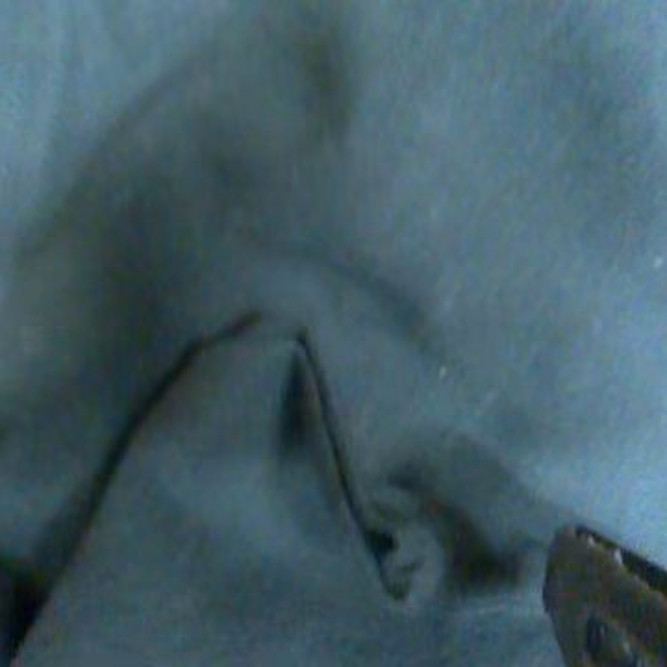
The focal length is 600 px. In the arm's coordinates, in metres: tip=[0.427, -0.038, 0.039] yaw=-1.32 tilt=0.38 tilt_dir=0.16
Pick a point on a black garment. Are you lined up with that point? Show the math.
Black garment: at (477, 212)
Spot straight below the gripper: (253, 480)
Gap right in the picture ≈ 0.048 m
Gap up in the picture ≈ 0.059 m
Picture right, in the arm's axes = (cos(yaw), sin(yaw)) = (cos(-1.32), sin(-1.32)) = (0.248, -0.969)
Picture up, in the arm's axes = (-sin(yaw), cos(yaw)) = (0.969, 0.248)
Move = gap right × picture right + gap up × picture up = 0.048 × (0.248, -0.969) + 0.059 × (0.969, 0.248) = (0.069, -0.032) m
Target = tip + move = (0.427, -0.038) + (0.069, -0.032) = (0.496, -0.070) m
Distance to move = √(0.069² + (-0.032)²) = 0.076 m
Lined up (within 0.02 m)? 0.076 ≥ 0.02, so no
